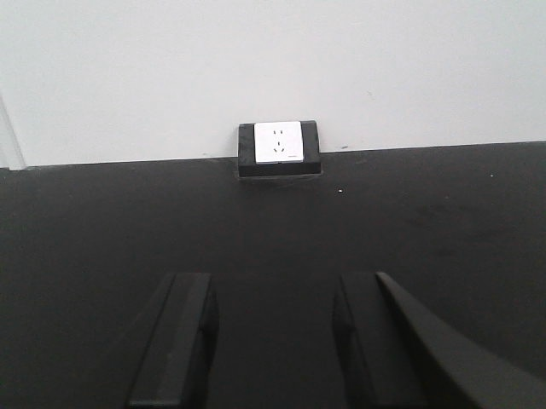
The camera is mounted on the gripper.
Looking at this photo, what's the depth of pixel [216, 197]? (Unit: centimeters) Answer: Around 69.4 cm.
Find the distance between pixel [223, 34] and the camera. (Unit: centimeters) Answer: Around 71.6 cm.
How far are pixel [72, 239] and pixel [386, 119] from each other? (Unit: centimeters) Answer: Around 57.3 cm.
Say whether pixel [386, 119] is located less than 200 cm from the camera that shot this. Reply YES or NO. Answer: YES.
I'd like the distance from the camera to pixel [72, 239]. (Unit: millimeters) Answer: Around 607 mm.
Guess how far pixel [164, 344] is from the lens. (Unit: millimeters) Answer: Around 87 mm.
